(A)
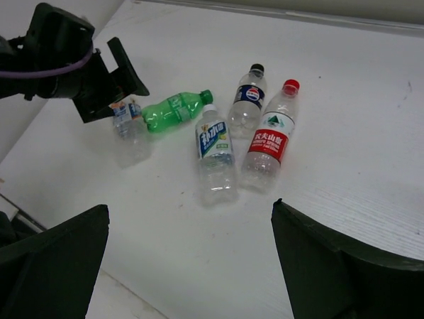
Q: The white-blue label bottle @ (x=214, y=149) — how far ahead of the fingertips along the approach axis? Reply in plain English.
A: About 0.277 meters, forward only.
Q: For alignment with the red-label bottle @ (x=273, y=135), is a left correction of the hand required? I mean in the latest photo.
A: No.
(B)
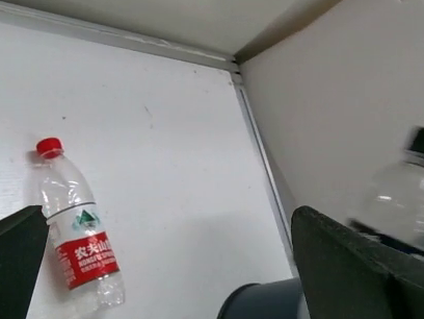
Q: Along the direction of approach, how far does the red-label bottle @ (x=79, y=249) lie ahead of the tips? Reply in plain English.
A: Something like 0.143 meters.
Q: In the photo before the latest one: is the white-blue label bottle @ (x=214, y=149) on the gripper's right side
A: Yes.
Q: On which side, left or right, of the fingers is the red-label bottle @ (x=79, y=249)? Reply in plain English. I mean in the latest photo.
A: For the red-label bottle @ (x=79, y=249), it's left.
